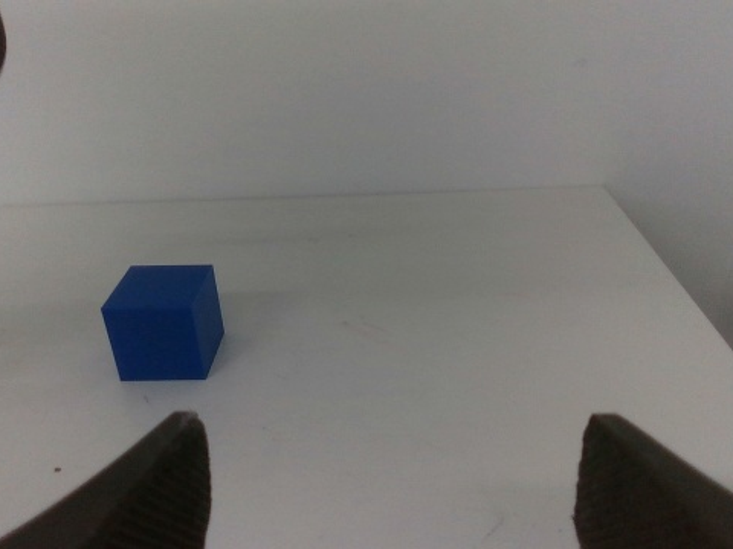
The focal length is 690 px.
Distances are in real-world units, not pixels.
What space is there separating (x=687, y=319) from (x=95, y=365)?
14.86 inches

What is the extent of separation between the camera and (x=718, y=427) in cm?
36.4

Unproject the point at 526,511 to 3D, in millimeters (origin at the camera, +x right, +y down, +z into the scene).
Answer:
(74, 110, 321)

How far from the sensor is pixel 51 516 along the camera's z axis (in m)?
0.080

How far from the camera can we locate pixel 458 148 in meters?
0.630

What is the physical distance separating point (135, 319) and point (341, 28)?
0.322m

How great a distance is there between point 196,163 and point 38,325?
22.8 centimetres

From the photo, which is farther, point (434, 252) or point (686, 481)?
point (434, 252)

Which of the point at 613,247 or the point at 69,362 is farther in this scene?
the point at 613,247

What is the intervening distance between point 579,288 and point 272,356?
21.9 cm

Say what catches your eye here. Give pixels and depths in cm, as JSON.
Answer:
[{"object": "blue cube", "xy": [164, 324], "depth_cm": 38.9}]

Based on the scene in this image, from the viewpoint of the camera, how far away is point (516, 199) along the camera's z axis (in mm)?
627

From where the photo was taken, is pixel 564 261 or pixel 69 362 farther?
pixel 564 261

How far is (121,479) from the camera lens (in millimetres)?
89

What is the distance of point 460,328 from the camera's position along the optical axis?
0.449m

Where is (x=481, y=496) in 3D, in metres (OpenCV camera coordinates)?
(0.055, 0.105, 0.329)

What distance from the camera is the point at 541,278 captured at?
501mm

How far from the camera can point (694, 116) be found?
0.616m
